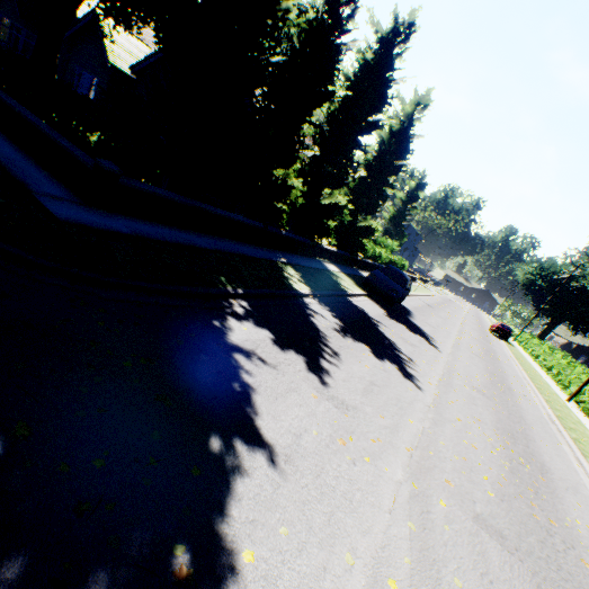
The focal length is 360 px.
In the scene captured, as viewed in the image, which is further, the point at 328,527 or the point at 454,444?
the point at 454,444

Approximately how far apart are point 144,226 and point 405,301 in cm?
1987

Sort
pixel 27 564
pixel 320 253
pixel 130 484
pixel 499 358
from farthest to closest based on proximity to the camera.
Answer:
pixel 499 358
pixel 320 253
pixel 130 484
pixel 27 564

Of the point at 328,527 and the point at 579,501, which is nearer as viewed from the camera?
the point at 328,527

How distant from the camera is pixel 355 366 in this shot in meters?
7.67

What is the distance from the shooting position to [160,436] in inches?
123

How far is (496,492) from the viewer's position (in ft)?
19.2

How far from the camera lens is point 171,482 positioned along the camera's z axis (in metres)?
2.77

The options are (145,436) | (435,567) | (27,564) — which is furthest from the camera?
(435,567)

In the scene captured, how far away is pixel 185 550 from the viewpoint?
235 cm

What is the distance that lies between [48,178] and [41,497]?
7.62 meters

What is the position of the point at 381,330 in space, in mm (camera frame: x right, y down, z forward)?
(2897, 1284, 12268)

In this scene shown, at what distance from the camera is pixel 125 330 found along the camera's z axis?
4314 mm

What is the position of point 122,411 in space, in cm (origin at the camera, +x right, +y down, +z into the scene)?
(-158, 108, 315)

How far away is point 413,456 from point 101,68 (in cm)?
2504

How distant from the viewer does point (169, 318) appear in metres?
5.18

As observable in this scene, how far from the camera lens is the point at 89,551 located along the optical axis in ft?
6.69

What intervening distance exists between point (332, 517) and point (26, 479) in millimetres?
2626

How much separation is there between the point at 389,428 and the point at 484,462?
2.41 meters

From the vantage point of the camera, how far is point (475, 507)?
16.6 ft

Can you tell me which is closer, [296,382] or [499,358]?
[296,382]

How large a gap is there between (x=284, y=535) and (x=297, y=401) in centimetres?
222

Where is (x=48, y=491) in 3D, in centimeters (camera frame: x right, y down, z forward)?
(-163, 131, 222)
